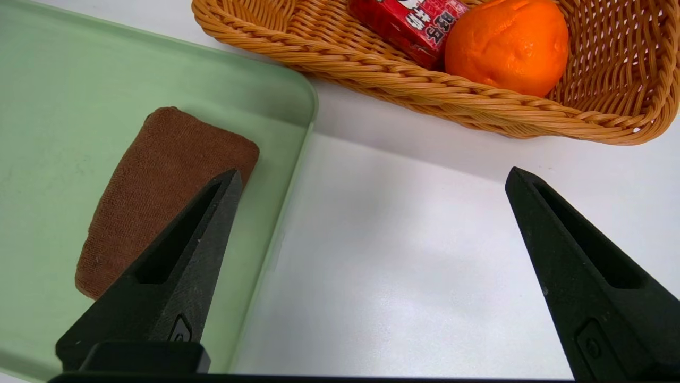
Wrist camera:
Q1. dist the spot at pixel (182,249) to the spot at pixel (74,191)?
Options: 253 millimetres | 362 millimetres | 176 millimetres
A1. 253 millimetres

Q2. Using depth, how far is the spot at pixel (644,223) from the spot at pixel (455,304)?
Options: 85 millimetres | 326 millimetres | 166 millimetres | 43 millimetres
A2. 166 millimetres

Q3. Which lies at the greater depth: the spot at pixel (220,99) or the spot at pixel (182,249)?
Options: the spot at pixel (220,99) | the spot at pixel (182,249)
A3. the spot at pixel (220,99)

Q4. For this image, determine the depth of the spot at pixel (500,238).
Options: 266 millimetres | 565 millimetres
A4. 266 millimetres

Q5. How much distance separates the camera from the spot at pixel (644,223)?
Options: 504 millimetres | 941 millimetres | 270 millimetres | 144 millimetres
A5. 270 millimetres

